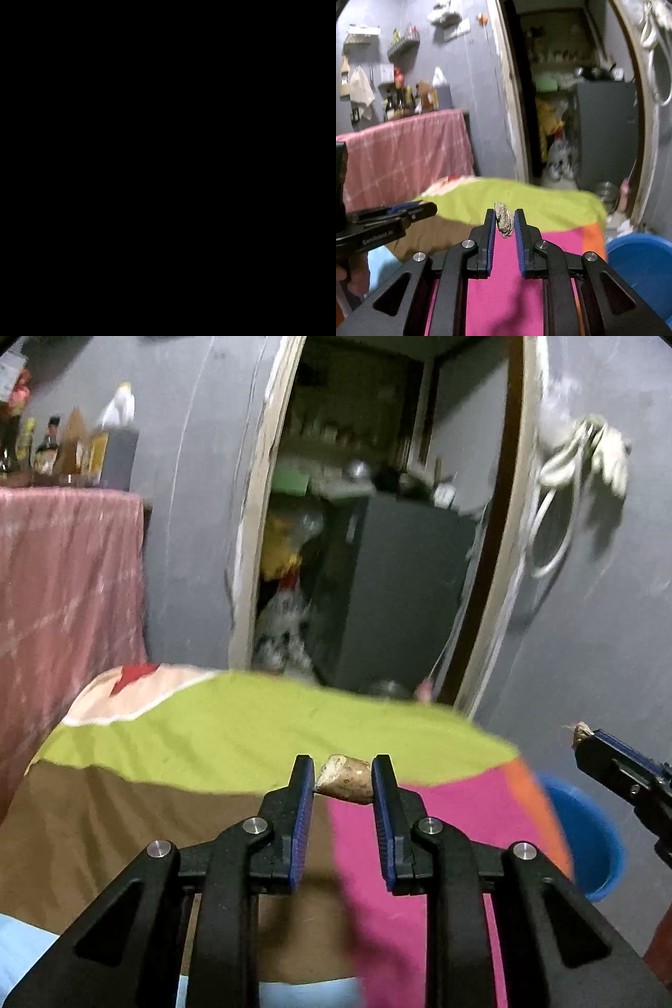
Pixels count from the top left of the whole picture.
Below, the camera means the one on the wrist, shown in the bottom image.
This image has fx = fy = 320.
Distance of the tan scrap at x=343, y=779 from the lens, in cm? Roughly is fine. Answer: 11 cm
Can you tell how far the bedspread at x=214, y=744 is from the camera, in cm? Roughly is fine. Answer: 26 cm
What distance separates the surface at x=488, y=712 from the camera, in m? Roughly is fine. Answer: 1.00 m
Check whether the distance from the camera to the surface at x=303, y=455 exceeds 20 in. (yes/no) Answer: Yes
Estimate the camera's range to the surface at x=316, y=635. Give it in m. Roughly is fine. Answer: 1.49 m
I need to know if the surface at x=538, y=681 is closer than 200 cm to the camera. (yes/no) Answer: Yes
